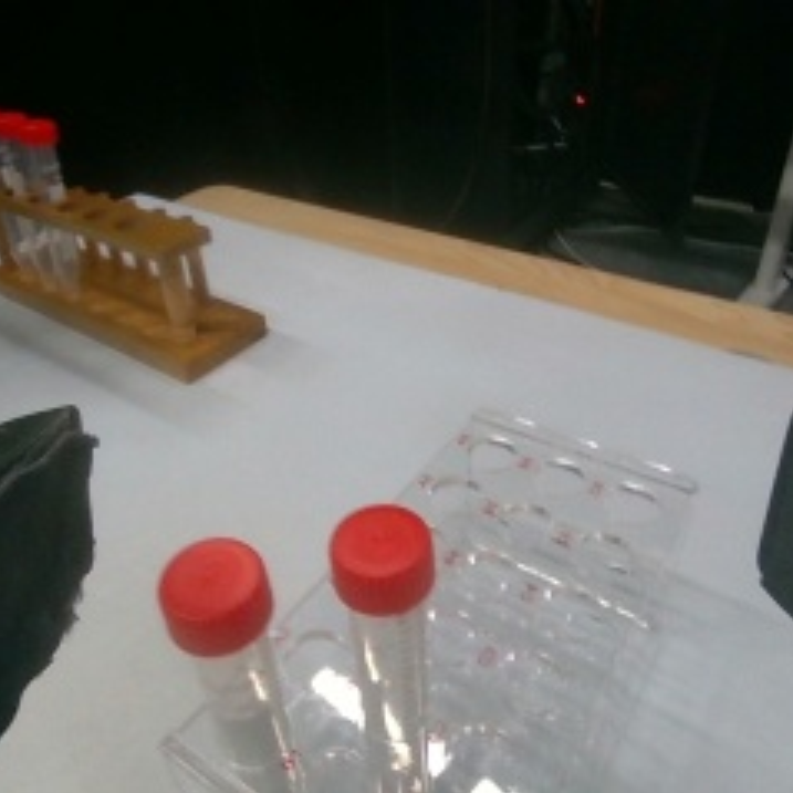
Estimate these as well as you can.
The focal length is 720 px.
the red cap at (383, 549) grasp width: 0.019 m
estimated depth of the red cap at (383, 549): 0.141 m
